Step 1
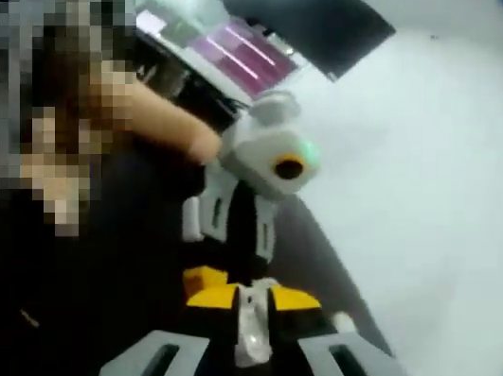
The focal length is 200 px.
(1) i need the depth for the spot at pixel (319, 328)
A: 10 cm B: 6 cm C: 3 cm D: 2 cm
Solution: B
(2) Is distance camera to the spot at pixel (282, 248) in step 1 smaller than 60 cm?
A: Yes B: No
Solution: A
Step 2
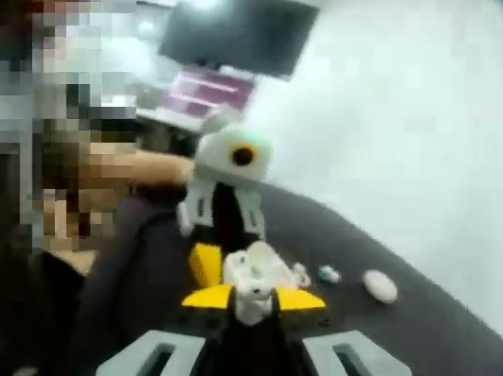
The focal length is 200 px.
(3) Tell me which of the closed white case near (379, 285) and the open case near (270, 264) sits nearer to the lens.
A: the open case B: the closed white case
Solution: A
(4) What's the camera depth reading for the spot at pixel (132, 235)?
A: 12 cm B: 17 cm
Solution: B
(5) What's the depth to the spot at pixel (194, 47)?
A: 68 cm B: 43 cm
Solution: A
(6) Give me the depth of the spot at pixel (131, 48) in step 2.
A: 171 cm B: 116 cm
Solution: A
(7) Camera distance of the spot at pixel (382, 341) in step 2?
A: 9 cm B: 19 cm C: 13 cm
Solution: C
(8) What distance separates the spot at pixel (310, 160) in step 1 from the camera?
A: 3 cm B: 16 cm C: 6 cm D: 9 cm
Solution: B
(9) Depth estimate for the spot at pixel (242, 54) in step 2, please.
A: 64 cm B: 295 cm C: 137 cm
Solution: A
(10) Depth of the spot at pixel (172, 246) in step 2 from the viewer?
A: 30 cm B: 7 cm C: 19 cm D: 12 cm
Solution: C
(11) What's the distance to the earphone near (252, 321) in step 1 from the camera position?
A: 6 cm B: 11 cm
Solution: B
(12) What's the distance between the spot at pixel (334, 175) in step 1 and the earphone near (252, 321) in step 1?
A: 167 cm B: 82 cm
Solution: B
